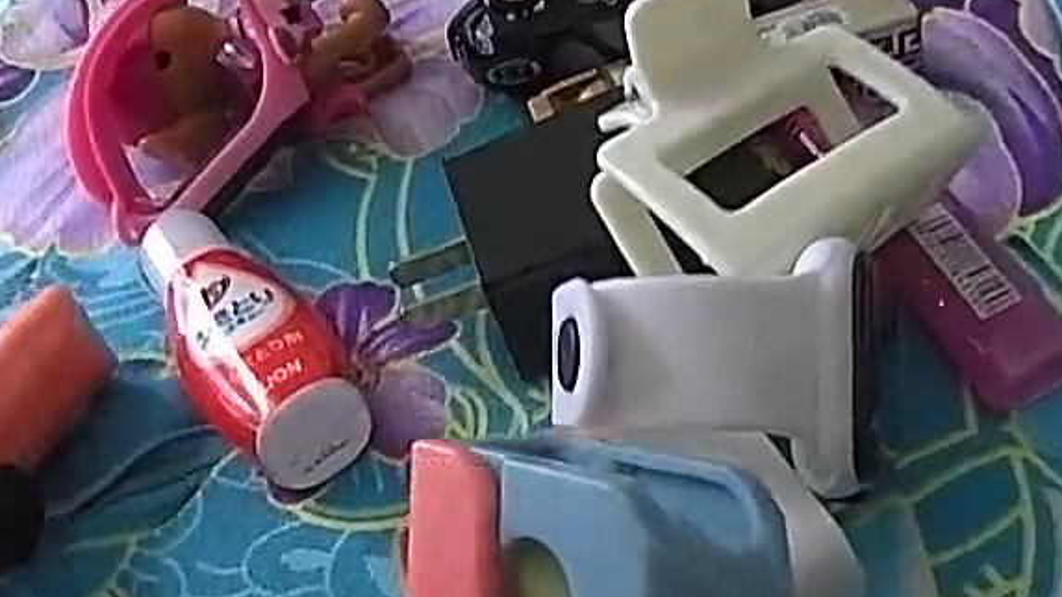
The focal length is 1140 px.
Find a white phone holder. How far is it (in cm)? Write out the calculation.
Position in the image: (712, 78)
Opposite edges: (631, 85), (884, 237)
Apparent size = √((884 - 631)² + (237 - 85)²) = 295 px
Physical size ≈ 4.5 cm
Distance from the camera = focal length · physical size / apparent size = 1140 · 4.5 / 295 = 17.4 cm
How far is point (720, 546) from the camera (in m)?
0.09
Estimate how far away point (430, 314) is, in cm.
21.3
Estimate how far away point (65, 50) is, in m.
0.32
